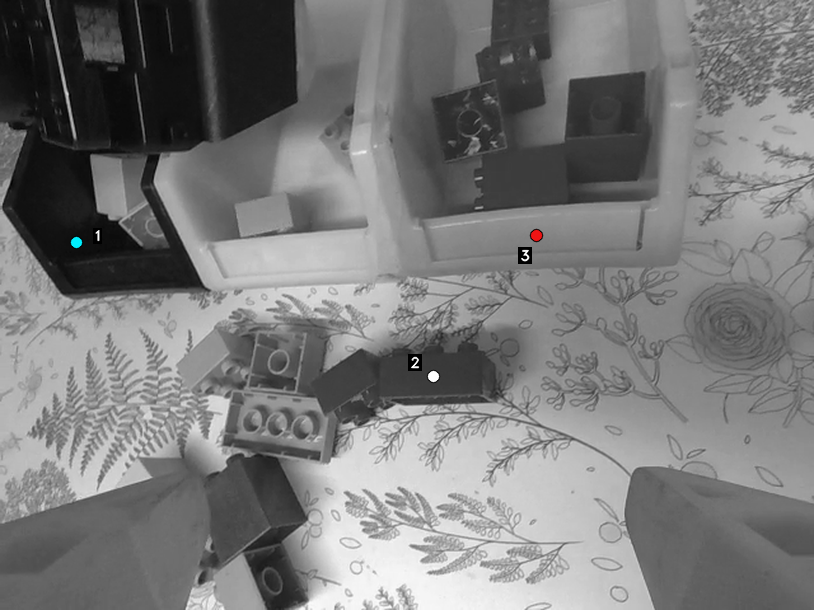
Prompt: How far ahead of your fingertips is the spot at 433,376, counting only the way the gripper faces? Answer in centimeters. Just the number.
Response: 11.5

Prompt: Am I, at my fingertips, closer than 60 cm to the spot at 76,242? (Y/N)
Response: Y

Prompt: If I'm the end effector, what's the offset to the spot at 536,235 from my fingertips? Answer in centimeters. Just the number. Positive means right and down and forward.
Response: 5.4, -0.9, 13.5

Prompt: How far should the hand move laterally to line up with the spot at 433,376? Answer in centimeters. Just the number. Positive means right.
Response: 0.9

